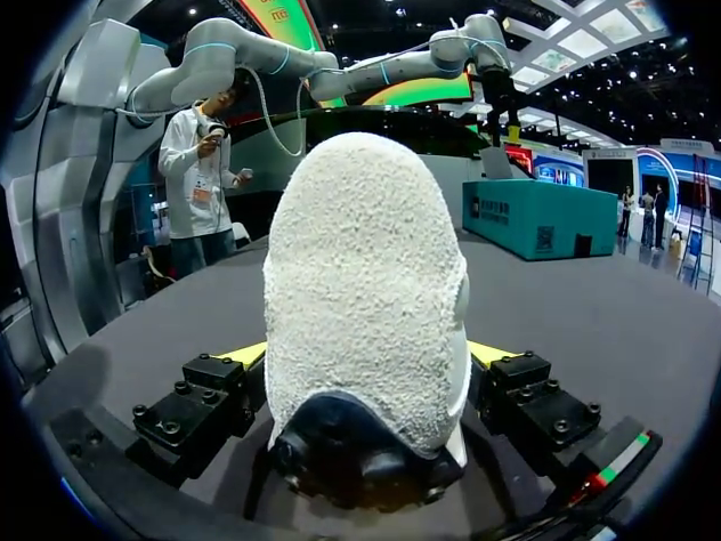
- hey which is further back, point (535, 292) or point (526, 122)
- Point (526, 122) lies farther out.
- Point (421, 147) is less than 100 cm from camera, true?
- no
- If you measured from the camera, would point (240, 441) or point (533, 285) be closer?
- The nearer one is point (240, 441).
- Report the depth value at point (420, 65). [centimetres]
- I'd say 47.1 cm.
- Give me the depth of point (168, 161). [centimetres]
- Roughly 69.8 cm from the viewpoint.
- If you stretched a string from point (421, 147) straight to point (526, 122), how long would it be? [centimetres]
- 562.3 cm or so.
